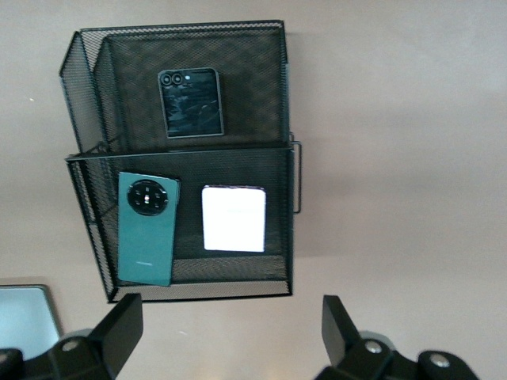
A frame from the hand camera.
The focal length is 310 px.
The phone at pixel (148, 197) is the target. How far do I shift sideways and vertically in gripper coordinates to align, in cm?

left 11.5, up 2.9

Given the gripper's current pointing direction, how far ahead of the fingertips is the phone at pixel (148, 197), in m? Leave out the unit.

0.207

